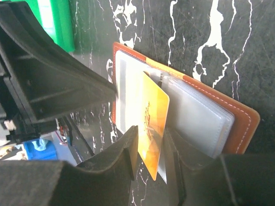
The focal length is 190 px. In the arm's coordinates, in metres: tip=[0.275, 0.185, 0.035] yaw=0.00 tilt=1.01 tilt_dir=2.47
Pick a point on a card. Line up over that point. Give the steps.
Card: pixel (153, 122)
Where the gripper would land: (151, 124)
Gap right in the image ≈ 0.003 m
Gap up in the image ≈ 0.003 m
Image right, in the arm's axes = (cos(yaw), sin(yaw)) = (cos(0.00), sin(0.00)) = (1.000, 0.000)
Image up, in the arm's axes = (-sin(yaw), cos(yaw)) = (0.000, 1.000)
Move = gap right × image right + gap up × image up = 0.003 × (1.000, 0.000) + 0.003 × (0.000, 1.000) = (0.003, 0.003) m
Target = tip + move = (0.275, 0.185) + (0.003, 0.003) = (0.278, 0.188) m
Length of the move = √(0.003² + 0.003²) = 0.004 m
Already lined up (within 0.02 m)? 0.004 < 0.02, so yes
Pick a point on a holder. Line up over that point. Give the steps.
Holder: pixel (244, 124)
Where the gripper would land: (151, 124)
Gap right in the image ≈ 0.068 m
Gap up in the image ≈ 0.020 m
Image right, in the arm's axes = (cos(yaw), sin(yaw)) = (cos(0.00), sin(0.00)) = (1.000, 0.000)
Image up, in the arm's axes = (-sin(yaw), cos(yaw)) = (0.000, 1.000)
Move = gap right × image right + gap up × image up = 0.068 × (1.000, 0.000) + 0.020 × (0.000, 1.000) = (0.068, 0.020) m
Target = tip + move = (0.275, 0.185) + (0.068, 0.020) = (0.343, 0.205) m
Length of the move = √(0.068² + 0.020²) = 0.071 m
Already lined up (within 0.02 m)? 0.071 ≥ 0.02, so no
